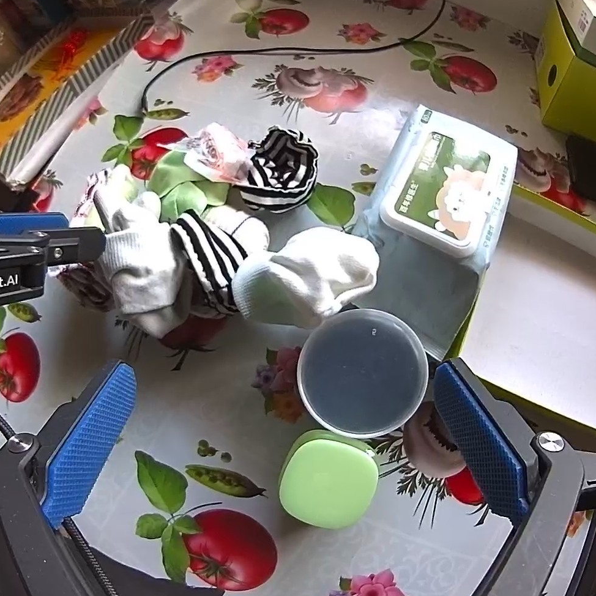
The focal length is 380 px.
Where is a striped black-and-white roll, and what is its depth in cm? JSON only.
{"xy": [281, 180], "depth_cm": 28.1}
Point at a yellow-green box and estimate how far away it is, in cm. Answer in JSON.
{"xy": [583, 100], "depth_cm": 26.0}
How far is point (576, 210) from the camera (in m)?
0.269
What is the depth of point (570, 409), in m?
0.200
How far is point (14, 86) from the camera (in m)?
0.493
